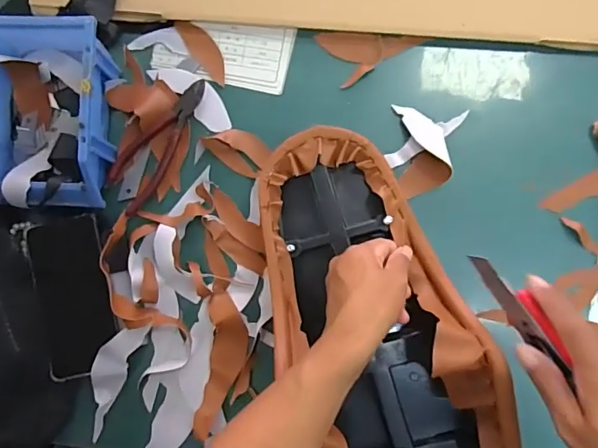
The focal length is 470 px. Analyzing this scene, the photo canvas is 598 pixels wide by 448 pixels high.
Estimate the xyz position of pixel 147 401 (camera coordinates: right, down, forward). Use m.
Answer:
(-0.162, 0.188, 0.483)

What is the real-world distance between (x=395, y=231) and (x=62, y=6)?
0.44 meters

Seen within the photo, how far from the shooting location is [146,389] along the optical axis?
48.4cm

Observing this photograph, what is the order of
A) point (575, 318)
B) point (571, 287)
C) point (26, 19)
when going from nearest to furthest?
point (575, 318) → point (26, 19) → point (571, 287)

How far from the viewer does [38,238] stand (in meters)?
0.48

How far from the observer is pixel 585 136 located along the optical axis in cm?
52.3

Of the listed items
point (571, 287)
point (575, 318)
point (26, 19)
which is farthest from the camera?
point (571, 287)

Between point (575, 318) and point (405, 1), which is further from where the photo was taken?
point (405, 1)

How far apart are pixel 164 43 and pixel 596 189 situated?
1.581ft

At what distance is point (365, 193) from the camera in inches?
18.58

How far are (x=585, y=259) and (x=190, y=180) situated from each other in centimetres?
41.5

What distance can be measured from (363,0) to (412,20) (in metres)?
0.06

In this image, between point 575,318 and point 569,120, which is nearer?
point 575,318

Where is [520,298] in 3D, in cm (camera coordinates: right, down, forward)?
(15.9, 5.5, 36.5)

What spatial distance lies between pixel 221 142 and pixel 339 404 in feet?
0.93

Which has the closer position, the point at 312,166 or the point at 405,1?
the point at 312,166

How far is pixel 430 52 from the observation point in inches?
20.49

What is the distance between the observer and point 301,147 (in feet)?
1.52

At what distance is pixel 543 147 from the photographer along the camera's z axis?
0.53 meters

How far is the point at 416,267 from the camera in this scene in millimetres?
455

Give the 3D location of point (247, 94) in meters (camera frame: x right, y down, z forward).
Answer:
(-0.059, -0.142, 0.514)

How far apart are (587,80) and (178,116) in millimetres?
425

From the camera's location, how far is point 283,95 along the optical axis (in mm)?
516
